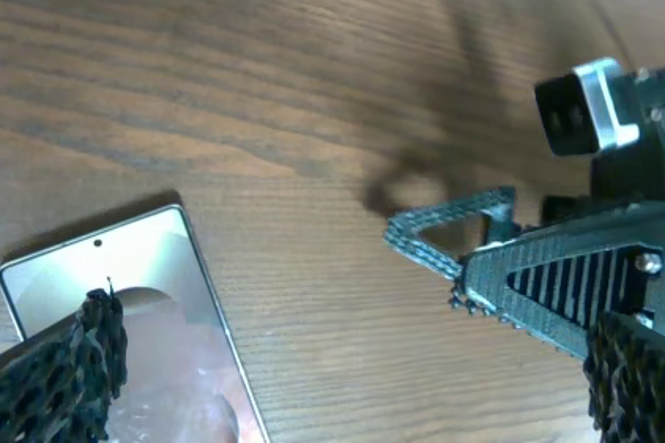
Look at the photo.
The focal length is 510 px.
Question: Calculate the gripper-frame translation, excluding approach, that aligns the gripper with the phone.
Answer: Left by 3.3 inches and down by 5.3 inches

Question: In gripper-forward terms, how far away is the phone from the tips?
Answer: 3.7 inches

